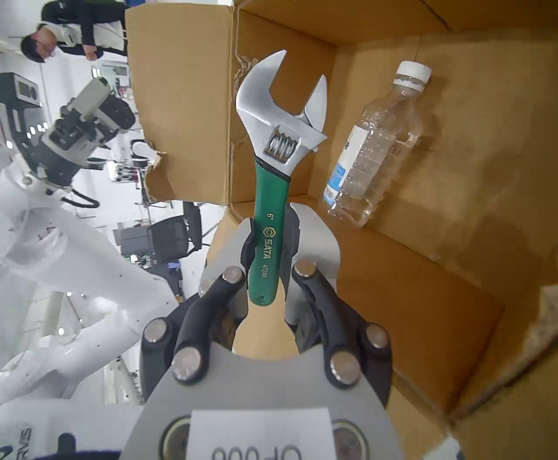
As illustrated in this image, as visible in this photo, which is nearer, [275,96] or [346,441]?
[346,441]

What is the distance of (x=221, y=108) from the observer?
24.5 cm

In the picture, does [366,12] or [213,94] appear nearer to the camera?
[366,12]

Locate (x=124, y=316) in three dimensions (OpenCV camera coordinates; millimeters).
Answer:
(-296, 189, 409)

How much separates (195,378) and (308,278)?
1.86 inches

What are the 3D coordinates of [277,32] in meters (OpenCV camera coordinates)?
(0.006, -0.217, 0.226)

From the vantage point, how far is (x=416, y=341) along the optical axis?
13.9 cm

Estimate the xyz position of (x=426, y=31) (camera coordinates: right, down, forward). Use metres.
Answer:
(0.150, -0.184, 0.179)

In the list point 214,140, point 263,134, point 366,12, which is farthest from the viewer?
point 214,140

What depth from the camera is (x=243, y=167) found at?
285mm

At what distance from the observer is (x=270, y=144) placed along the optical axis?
0.340ft

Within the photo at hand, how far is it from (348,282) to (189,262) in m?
4.830

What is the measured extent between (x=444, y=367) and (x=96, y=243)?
18.16 inches

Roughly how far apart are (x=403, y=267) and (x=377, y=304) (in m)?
0.070

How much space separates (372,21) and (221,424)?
0.300 metres

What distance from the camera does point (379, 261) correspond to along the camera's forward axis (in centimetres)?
21.7

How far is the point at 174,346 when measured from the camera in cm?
6.8

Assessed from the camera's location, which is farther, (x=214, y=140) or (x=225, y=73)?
(x=214, y=140)

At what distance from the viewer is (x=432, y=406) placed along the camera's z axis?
4.14 inches

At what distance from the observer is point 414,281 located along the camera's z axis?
0.194m

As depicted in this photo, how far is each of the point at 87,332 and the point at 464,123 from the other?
2.202ft

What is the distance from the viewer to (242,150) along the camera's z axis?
0.901 ft

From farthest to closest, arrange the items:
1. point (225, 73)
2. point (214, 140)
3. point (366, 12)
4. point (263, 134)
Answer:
point (214, 140) > point (225, 73) > point (366, 12) > point (263, 134)
